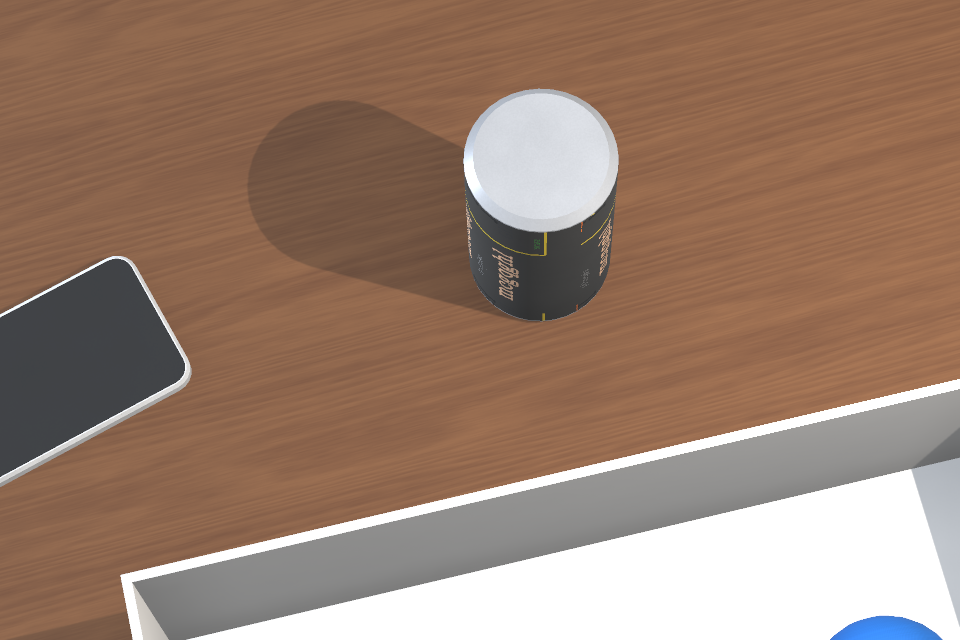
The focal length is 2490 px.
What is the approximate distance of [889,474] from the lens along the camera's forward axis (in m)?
1.130

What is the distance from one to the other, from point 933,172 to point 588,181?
0.214 meters

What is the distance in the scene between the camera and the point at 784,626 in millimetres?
1108

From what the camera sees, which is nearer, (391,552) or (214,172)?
(391,552)

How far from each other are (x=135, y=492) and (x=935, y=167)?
1.331 ft

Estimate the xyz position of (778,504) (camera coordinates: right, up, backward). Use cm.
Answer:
(13.5, -8.3, -112.7)

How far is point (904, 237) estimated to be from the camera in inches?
46.12

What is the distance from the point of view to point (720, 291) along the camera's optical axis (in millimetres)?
1164

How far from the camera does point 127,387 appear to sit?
3.756 ft

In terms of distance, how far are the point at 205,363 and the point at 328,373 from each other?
0.058 metres

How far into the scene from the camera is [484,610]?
111.3 cm

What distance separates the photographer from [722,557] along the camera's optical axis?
1.119 meters

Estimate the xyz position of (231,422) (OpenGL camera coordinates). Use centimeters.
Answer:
(-11.4, -4.7, -114.7)

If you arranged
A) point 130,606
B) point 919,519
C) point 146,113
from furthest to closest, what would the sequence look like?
point 146,113 > point 919,519 > point 130,606

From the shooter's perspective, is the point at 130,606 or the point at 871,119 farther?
the point at 871,119

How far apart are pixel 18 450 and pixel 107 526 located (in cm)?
5.4

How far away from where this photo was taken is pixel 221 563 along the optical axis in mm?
1005
